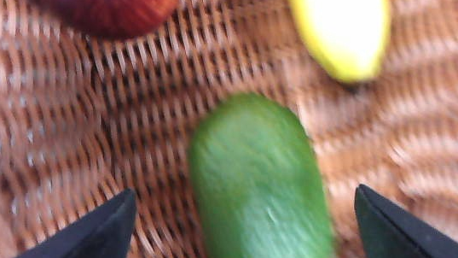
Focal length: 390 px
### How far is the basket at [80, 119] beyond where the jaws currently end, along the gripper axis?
0.054 m

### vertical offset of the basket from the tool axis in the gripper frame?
0.004 m up

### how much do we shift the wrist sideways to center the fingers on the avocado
0.002 m to the right

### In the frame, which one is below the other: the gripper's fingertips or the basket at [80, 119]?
the gripper's fingertips

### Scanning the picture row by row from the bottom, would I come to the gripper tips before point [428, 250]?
no

